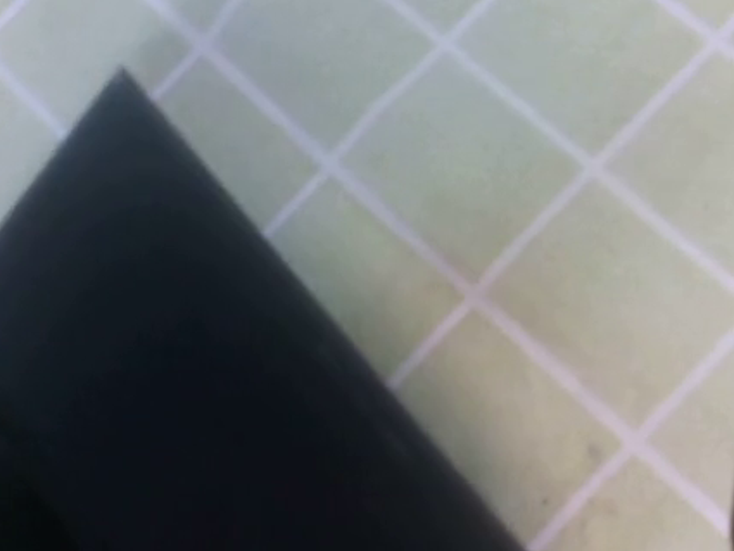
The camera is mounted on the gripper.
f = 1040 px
<question>How far away from the viewer does pixel (282, 147) sit?
A) 25.5 cm
B) 52.9 cm
C) 36.7 cm</question>
<answer>A</answer>
<question>Say which is nearer to the lens: pixel (705, 463) or pixel (159, 104).
A) pixel (159, 104)
B) pixel (705, 463)</question>
<answer>B</answer>
<question>How far back from the lens is pixel (577, 467)?
A) 47.2 cm
B) 100.0 cm
C) 10.5 cm
D) 22.2 cm</question>
<answer>D</answer>
<question>distance camera pixel (596, 482)
A) 14.6 cm
B) 22.1 cm
C) 9.7 cm
D) 6.4 cm</question>
<answer>B</answer>
<question>From where this photo was taken, how far away is pixel (603, 487)?
A) 12.9 cm
B) 22.0 cm
C) 37.6 cm</question>
<answer>B</answer>
<question>How far away does pixel (332, 185) sit from the point where this was shot?
A) 6.5 cm
B) 24.9 cm
C) 12.7 cm
D) 3.3 cm</question>
<answer>B</answer>
<question>Using depth, how far is pixel (577, 467) from pixel (159, 104)?
A) 24.8 cm
B) 45.6 cm
C) 13.5 cm
D) 7.3 cm</question>
<answer>C</answer>
